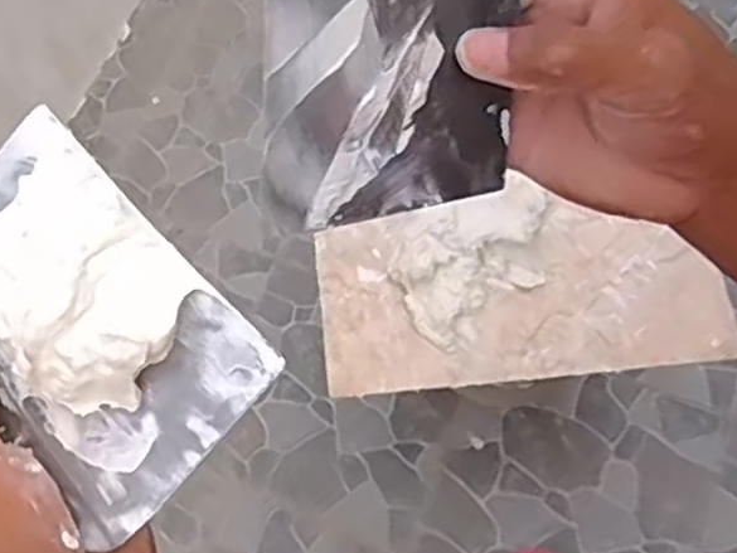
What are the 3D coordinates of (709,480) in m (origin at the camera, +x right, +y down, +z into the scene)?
(0.506, 0.302, 1.402)

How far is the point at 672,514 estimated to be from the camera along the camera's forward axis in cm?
139.3

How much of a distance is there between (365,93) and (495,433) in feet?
3.90

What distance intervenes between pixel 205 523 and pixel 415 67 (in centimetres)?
118.5

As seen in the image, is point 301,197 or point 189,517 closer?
point 301,197

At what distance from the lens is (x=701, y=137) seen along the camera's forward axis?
29.1cm

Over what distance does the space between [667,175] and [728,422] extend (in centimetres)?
121.2

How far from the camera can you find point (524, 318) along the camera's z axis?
111.0 cm

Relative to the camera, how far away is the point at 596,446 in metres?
1.43

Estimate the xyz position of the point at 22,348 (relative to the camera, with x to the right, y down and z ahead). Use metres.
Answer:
(-0.111, 0.023, 0.271)

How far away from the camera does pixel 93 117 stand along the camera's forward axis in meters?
1.66

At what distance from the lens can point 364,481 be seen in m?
1.40

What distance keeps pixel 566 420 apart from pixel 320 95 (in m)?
1.23

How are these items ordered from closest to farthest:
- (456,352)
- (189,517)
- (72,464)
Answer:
(72,464), (456,352), (189,517)

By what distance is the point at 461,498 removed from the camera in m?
1.39

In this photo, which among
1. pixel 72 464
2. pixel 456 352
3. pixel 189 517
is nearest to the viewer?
pixel 72 464

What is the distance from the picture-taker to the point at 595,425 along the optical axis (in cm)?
143.7

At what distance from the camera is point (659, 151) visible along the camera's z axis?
0.30m

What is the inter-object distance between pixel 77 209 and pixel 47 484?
9.1cm

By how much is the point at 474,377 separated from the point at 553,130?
79.8 cm

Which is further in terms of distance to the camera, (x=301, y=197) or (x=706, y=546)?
(x=706, y=546)

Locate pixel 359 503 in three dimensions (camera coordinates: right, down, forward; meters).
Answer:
(-0.017, 0.349, 1.387)

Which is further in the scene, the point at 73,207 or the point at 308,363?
the point at 308,363
